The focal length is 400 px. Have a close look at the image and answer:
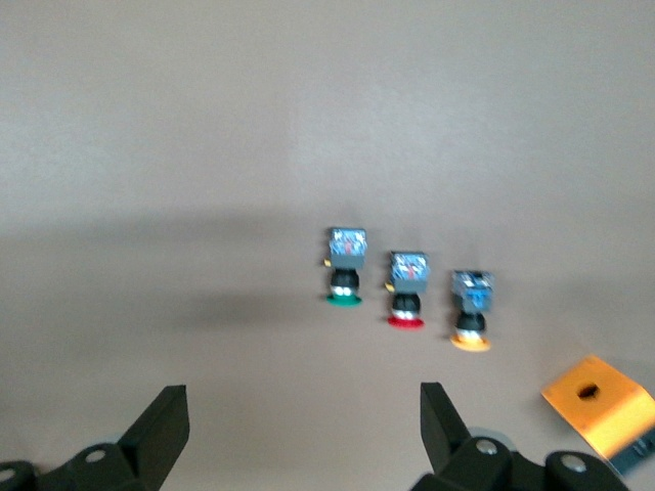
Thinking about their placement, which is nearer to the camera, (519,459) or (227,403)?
(519,459)

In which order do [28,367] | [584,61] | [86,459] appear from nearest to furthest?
1. [86,459]
2. [584,61]
3. [28,367]

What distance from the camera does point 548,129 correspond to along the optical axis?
389 millimetres

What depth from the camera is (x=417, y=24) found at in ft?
1.216

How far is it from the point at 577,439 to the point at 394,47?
475mm

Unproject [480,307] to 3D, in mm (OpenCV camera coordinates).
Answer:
(146, 58, 383)

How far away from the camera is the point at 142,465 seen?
114 mm

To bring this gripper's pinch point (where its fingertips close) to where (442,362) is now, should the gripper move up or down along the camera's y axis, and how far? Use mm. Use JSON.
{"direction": "down", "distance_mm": 67}

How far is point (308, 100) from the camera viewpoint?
0.383 m

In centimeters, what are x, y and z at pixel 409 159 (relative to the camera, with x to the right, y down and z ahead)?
(7.9, -8.8, 39.4)

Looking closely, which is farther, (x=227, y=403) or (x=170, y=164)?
(x=227, y=403)

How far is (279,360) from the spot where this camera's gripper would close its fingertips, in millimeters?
278

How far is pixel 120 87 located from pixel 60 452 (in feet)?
1.341

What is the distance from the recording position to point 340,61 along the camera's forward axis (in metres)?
0.377

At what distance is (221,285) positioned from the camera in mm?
416

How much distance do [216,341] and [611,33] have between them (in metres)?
0.498

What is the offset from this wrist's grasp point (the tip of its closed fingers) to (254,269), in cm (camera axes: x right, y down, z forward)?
(-6.8, -3.6, 24.9)

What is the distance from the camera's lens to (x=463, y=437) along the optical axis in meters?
0.114

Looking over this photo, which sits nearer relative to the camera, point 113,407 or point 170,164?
point 170,164

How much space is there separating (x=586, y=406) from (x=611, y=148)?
25.8 cm

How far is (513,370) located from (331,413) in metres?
0.208

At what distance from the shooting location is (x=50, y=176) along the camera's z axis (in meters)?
0.394

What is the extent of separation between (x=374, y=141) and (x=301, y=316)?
19.6cm

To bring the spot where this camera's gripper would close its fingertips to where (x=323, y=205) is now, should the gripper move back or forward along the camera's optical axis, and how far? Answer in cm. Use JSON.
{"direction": "forward", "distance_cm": 23.8}

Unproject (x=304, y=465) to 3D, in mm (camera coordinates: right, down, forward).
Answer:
(-30, 253, 455)

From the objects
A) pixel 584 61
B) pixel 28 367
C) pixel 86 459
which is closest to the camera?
pixel 86 459

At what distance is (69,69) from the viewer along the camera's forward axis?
1.235ft
